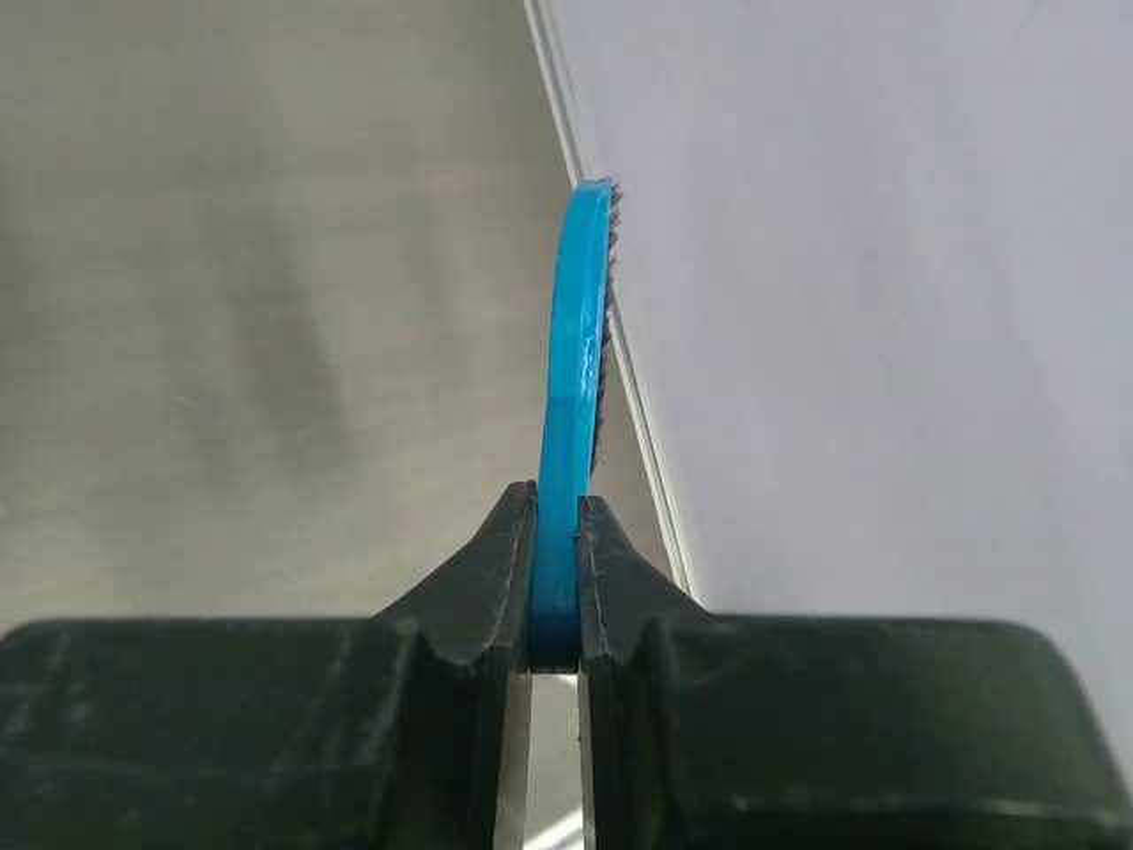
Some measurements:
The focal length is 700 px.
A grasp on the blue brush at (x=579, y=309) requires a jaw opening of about 0.01 metres.
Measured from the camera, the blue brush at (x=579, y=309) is 0.15 metres away.
